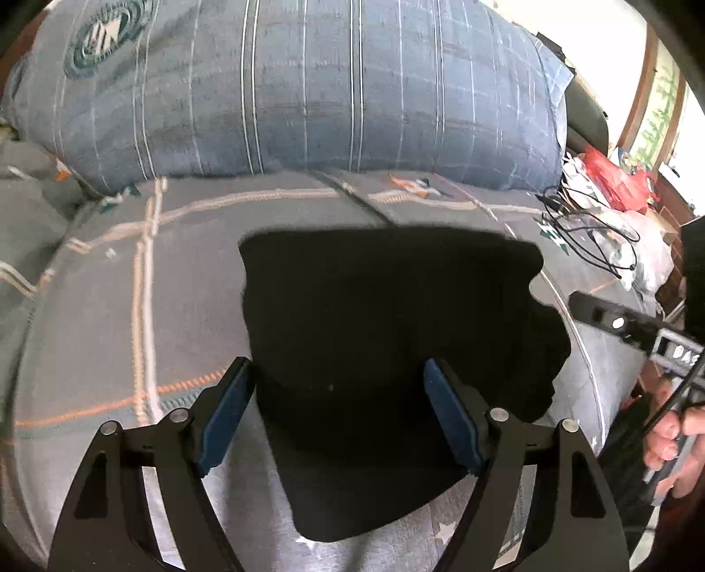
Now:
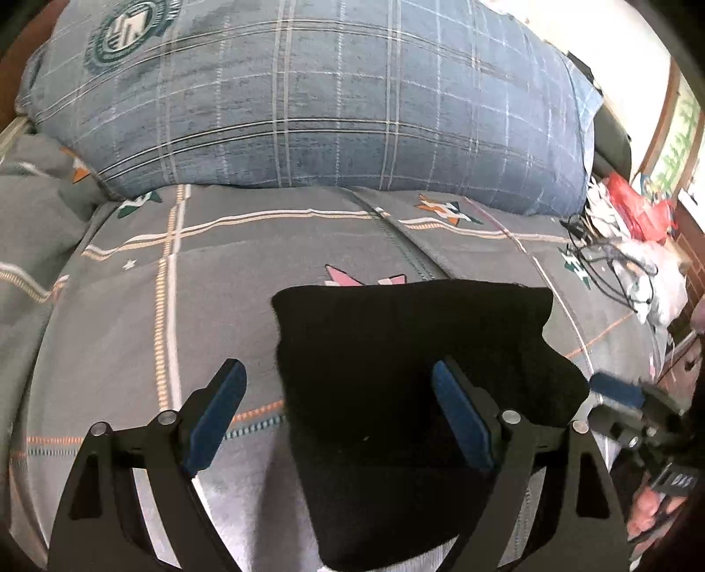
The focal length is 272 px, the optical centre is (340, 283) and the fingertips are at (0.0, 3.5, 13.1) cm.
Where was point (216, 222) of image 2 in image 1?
[190, 206]
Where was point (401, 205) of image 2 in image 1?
[370, 183]
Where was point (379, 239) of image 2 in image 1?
[348, 213]
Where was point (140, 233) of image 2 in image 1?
[119, 223]
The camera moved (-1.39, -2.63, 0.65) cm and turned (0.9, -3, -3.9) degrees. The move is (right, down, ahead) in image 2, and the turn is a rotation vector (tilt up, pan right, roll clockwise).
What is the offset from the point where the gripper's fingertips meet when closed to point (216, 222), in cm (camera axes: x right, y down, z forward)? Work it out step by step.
In image 1: (190, 206)
Lens distortion: too large to triangulate
Depth by eye ≈ 27.3 cm
Right of the camera ≈ -13.8 cm
Down from the camera ≈ -6.8 cm
Offset = (right, down, depth) - fingertips = (-13.8, -6.8, 27.3) - (0.0, 3.5, 13.1) = (-13.8, -10.3, 14.2) cm
Between the fingers? no
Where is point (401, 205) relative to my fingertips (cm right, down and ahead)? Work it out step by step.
In image 1: (370, 183)
Lens distortion: too large to triangulate
Depth by eye ≈ 34.4 cm
Right of the camera ≈ 8.0 cm
Down from the camera ≈ -10.5 cm
Offset = (right, down, depth) - fingertips = (8.0, -10.5, 34.4) - (0.0, 3.5, 13.1) = (8.0, -14.0, 21.3) cm
Between the fingers? no
